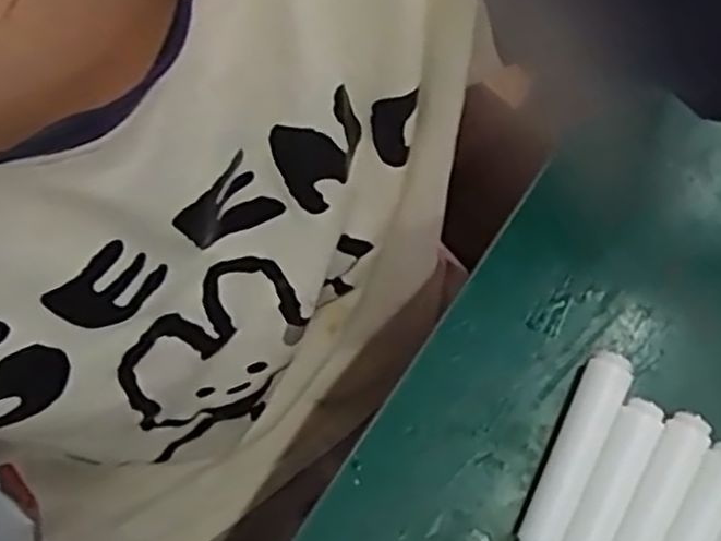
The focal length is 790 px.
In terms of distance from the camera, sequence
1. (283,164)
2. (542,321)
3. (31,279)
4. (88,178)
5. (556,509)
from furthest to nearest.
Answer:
(542,321), (556,509), (283,164), (31,279), (88,178)

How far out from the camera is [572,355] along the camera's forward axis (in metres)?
0.35

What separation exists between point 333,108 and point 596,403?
167 mm

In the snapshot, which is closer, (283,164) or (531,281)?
(283,164)

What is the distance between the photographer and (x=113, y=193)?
0.737 ft

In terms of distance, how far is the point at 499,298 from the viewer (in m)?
0.36

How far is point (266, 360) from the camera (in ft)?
1.28

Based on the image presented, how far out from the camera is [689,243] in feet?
1.20

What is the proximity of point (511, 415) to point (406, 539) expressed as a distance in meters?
0.07

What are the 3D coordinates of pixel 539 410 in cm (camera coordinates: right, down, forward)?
(7.9, 6.2, 34.3)

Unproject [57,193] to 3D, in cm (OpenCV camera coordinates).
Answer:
(-8.1, -2.1, 21.6)

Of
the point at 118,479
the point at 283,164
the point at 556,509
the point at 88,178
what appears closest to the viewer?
the point at 88,178

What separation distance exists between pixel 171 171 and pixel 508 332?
178mm

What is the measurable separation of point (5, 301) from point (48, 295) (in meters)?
0.01

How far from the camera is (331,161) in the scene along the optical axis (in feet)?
0.96

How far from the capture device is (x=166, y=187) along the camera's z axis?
23.9 cm

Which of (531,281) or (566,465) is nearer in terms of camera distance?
(566,465)

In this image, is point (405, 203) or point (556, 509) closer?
point (556, 509)

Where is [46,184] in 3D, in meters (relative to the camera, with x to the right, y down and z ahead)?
(-0.082, -0.022, 0.212)

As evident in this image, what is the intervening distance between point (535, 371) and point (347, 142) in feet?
0.45

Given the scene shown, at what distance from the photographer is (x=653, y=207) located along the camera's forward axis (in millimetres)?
370

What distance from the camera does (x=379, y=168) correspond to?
0.31 meters

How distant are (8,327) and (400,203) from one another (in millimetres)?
175
